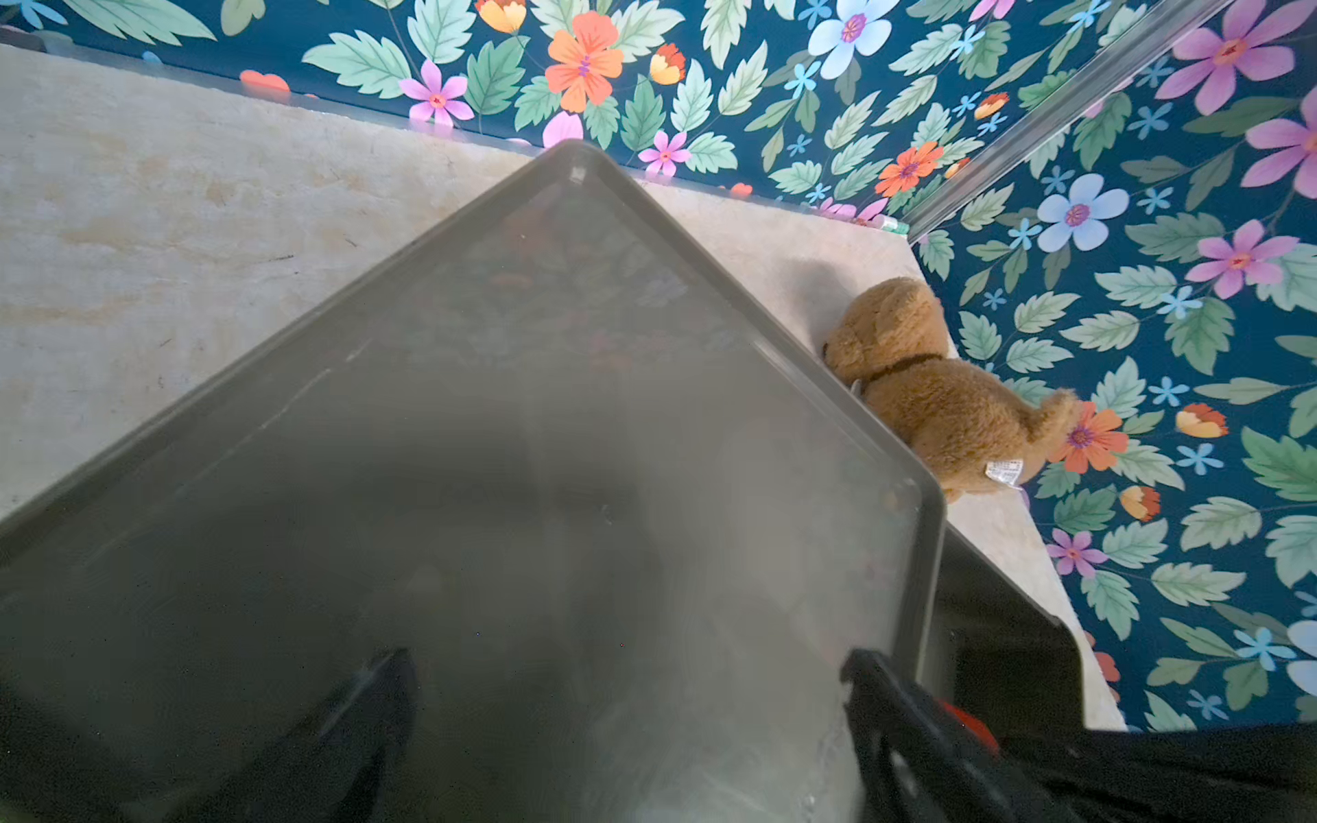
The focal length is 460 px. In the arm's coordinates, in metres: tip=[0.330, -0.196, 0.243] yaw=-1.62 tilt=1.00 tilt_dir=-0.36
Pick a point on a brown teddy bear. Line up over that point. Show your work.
Brown teddy bear: at (967, 424)
Where the gripper would land: (598, 671)
Error right in the image ≈ 0.373 m
Error up in the image ≈ 0.173 m
Image right, in the arm's axes = (cos(yaw), sin(yaw)) = (cos(-1.62), sin(-1.62)) = (-0.049, -0.999)
Image up, in the arm's axes = (-sin(yaw), cos(yaw)) = (0.999, -0.049)
Move = error right × image right + error up × image up = 0.373 × (-0.049, -0.999) + 0.173 × (0.999, -0.049) = (0.155, -0.381) m
Target = tip + move = (0.330, -0.196) + (0.155, -0.381) = (0.485, -0.577) m
Length of the move = √(0.155² + (-0.381)²) = 0.411 m
Lined up already (within 0.02 m)? 0.411 ≥ 0.02, so no
